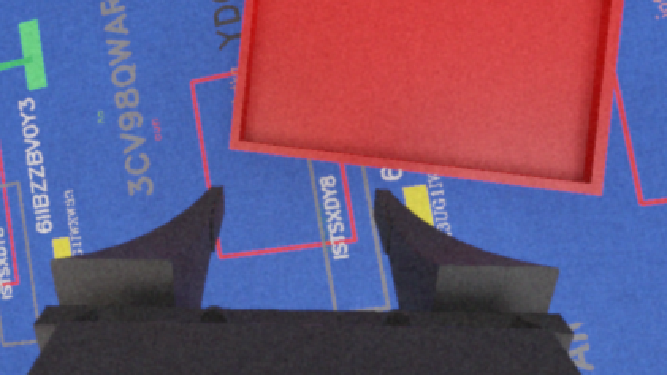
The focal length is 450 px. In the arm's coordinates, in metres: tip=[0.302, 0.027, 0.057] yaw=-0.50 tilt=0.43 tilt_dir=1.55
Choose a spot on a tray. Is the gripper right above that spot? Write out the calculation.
Tray: pixel (433, 57)
Where the gripper would land: (330, 174)
Gap right in the picture ~ 0.049 m
Gap up in the picture ~ 0.059 m
Picture right, in the arm's axes = (cos(yaw), sin(yaw)) = (cos(-0.50), sin(-0.50)) = (0.878, -0.479)
Picture up, in the arm's axes = (-sin(yaw), cos(yaw)) = (0.479, 0.878)
Move = gap right * picture right + gap up * picture up = 0.049 * (0.878, -0.479) + 0.059 * (0.479, 0.878) = (0.071, 0.028) m
New position = tip + move = (0.302, 0.027) + (0.071, 0.028) = (0.373, 0.055) m
Length of the move = sqrt(0.071**2 + 0.028**2) = 0.076 m
Lined up (within 0.02 m)? 0.076 >= 0.02, so no
